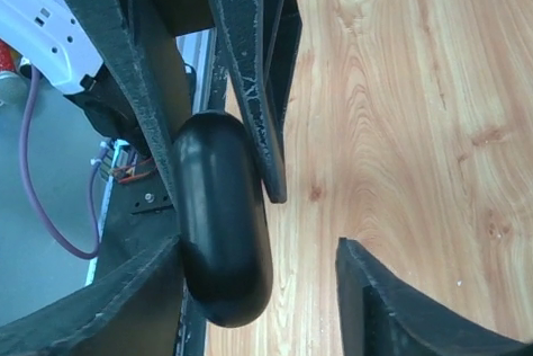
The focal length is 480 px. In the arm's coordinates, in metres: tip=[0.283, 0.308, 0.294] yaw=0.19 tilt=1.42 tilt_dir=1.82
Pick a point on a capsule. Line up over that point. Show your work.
Capsule: pixel (226, 246)
Going straight down, the gripper lands at: (257, 250)
Gap right in the image ≈ -0.002 m
Gap up in the image ≈ -0.006 m
Image right, in the arm's axes = (cos(yaw), sin(yaw)) = (cos(0.19), sin(0.19)) = (0.982, 0.189)
Image up, in the arm's axes = (-sin(yaw), cos(yaw)) = (-0.189, 0.982)
Move = gap right × image right + gap up × image up = -0.002 × (0.982, 0.189) + (-0.006) × (-0.189, 0.982) = (-0.001, -0.006) m
Goal = tip + move = (0.283, 0.308) + (-0.001, -0.006) = (0.282, 0.302) m
Length of the move = √((-0.001)² + (-0.006)²) = 0.006 m
Lined up before moving (within 0.02 m)? 0.006 < 0.02, so yes
